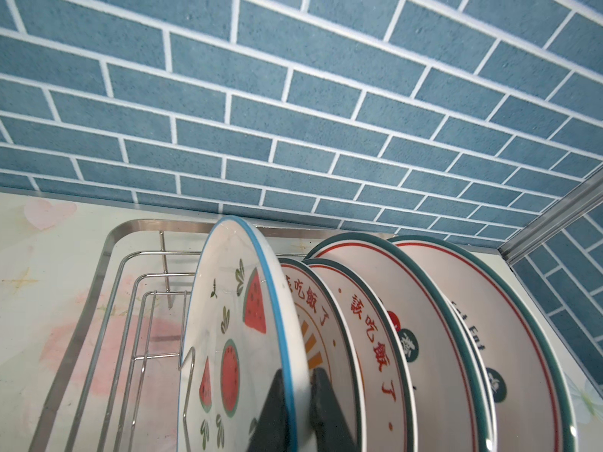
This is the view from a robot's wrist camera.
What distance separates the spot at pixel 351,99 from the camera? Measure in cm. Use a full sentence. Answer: The spot at pixel 351,99 appears at a camera distance of 32.4 cm.
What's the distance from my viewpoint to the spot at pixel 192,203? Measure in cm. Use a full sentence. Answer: From the viewpoint of this photo, the spot at pixel 192,203 is 40.9 cm away.
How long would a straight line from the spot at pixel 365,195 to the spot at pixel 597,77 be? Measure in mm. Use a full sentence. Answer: The vector from the spot at pixel 365,195 to the spot at pixel 597,77 has a length of 318 mm.
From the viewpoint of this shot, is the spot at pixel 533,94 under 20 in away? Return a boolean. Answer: True
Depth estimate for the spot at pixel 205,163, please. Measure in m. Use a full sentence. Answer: From where the picture was taken, the spot at pixel 205,163 is about 0.361 m away.
